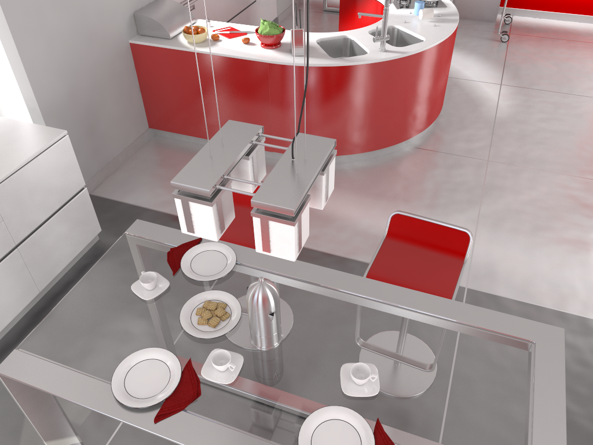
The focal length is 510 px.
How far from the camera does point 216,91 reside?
4076 mm

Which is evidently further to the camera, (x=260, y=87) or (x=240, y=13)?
(x=240, y=13)

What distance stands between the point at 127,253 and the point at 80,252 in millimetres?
1612

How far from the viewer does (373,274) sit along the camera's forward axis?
229 centimetres

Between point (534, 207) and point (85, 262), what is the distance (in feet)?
10.5

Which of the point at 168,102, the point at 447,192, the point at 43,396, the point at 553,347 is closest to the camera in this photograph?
the point at 553,347

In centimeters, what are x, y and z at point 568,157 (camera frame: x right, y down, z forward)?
(228, -54, 429)

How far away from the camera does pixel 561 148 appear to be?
4404mm

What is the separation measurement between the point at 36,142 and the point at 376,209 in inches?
90.0

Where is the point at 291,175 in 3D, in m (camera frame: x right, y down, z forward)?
(-0.01, -0.11, 1.18)

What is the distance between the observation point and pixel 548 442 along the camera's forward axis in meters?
1.44

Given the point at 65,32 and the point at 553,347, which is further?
the point at 65,32

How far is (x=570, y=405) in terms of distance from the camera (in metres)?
2.60

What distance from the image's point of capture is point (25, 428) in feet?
8.36

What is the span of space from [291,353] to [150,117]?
338 centimetres

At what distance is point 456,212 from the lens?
3.77 m

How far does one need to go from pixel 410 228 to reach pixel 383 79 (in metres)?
1.78

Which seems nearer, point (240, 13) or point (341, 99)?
point (341, 99)

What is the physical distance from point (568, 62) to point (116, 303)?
18.8ft

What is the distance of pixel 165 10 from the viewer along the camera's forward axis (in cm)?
416

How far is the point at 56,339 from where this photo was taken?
173 cm

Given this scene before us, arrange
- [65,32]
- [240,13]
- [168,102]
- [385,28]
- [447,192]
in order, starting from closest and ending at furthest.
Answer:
[65,32] < [385,28] < [447,192] < [168,102] < [240,13]

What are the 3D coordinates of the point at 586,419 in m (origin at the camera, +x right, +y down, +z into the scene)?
(1.44, 0.97, 2.54)
